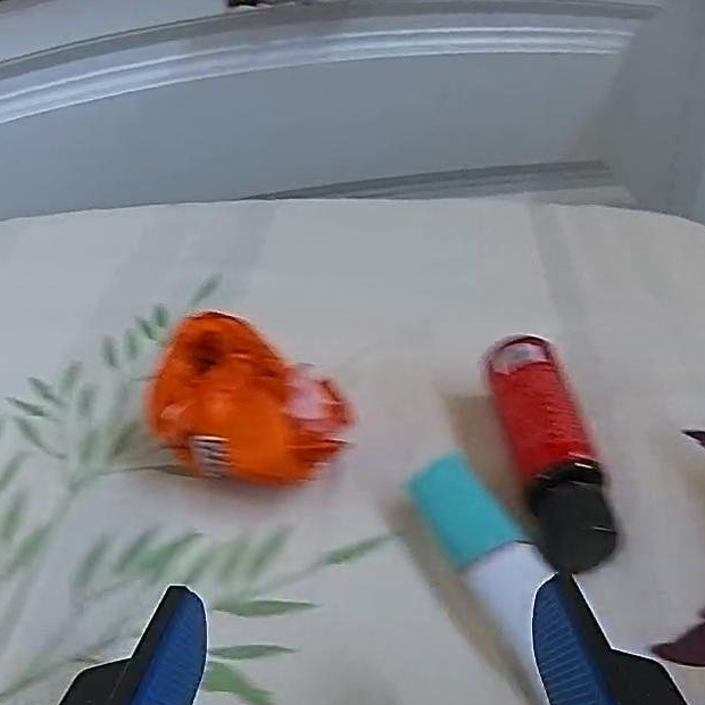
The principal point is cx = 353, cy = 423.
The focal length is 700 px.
Roughly where is the teal-capped tube relative to the camera, in cm? Use x right, y down, z forward for the axes and give x, y, z.
Answer: 2.7, 2.9, 16.4
xyz of the red bottle relative to the camera, in cm, axes x right, y down, z forward.
Answer: 4.6, 0.3, 17.7
With axes x right, y down, z forward, give the vector in cm that goes from the camera to the orange wrapper.
Answer: -3.1, -0.3, 17.5
